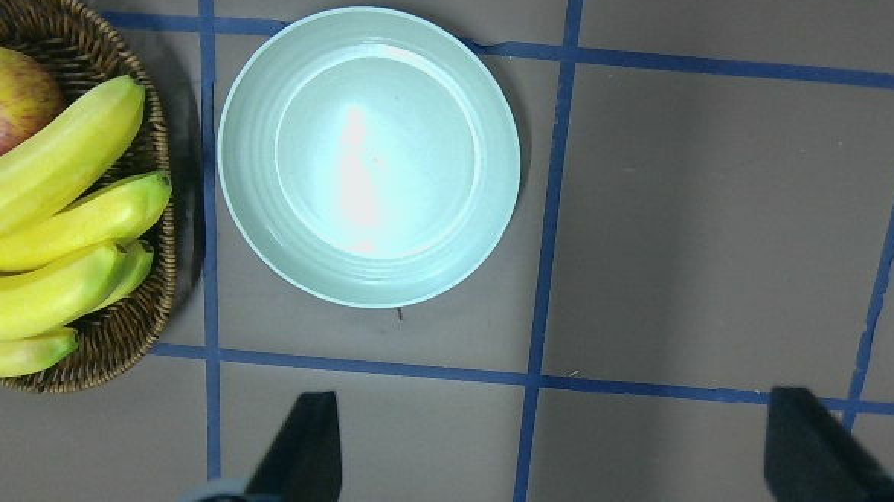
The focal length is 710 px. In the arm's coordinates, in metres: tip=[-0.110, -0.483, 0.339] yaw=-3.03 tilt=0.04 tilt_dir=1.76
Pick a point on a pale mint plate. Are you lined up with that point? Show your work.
Pale mint plate: pixel (368, 141)
Where the gripper would land: (526, 168)
Gap right in the picture ≈ -0.105 m
Gap up in the picture ≈ 0.021 m
Picture right, in the arm's axes = (cos(yaw), sin(yaw)) = (cos(-3.03), sin(-3.03)) = (-0.994, -0.111)
Picture up, in the arm's axes = (-sin(yaw), cos(yaw)) = (0.111, -0.994)
Move = gap right × picture right + gap up × picture up = -0.105 × (-0.994, -0.111) + 0.021 × (0.111, -0.994) = (0.107, -0.009) m
Goal = tip + move = (-0.110, -0.483) + (0.107, -0.009) = (-0.003, -0.492) m
Length of the move = √(0.107² + (-0.009)²) = 0.107 m
Lined up (within 0.02 m)? 0.107 ≥ 0.02, so no
